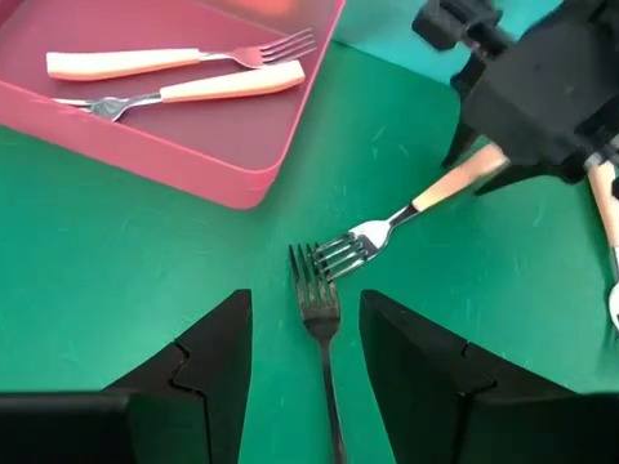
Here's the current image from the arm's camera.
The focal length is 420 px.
**Suppose the gripper picks items starting from the bottom of the frame and working up. Which of the dark black metal fork at (x=317, y=294) or the tan-handled fork at (x=71, y=66) does it pick first?**
The dark black metal fork

**Does nudging the tan-handled fork at (x=71, y=66) toward the left edge of the picture mean closing in on the dark black metal fork at (x=317, y=294) sideways?**
No

